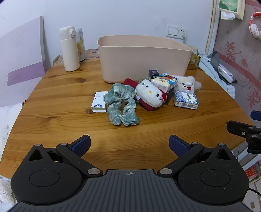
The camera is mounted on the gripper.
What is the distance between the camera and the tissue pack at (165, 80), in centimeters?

27.8

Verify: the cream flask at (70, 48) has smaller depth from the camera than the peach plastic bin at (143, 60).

No

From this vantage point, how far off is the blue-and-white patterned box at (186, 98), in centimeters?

28.3

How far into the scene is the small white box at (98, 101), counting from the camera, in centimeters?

27.3

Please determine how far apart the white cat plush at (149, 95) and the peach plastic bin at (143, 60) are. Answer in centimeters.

11.2

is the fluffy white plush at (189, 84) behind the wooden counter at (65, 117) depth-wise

Yes

